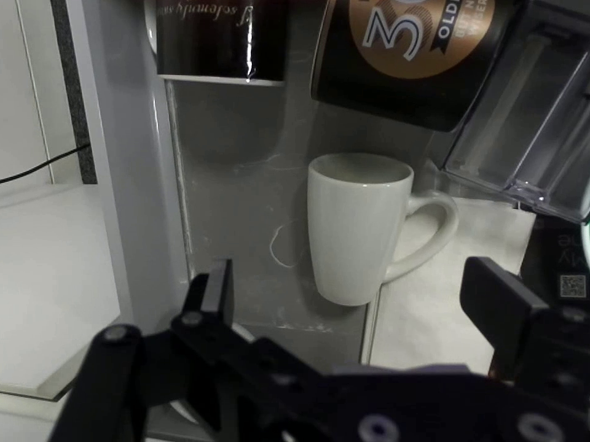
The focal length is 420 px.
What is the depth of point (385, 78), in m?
0.23
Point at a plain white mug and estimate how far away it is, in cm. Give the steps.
Location: (362, 201)
Edge pixels: (308, 229), (456, 229)
Size in the image = 456 - 308 = 148 px
Actual size ≈ 10.2 cm
Distance = focal length × actual size / size in the image = 420 × 10.2 / 148 = 28.9 cm
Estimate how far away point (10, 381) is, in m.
0.32
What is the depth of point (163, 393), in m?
0.11
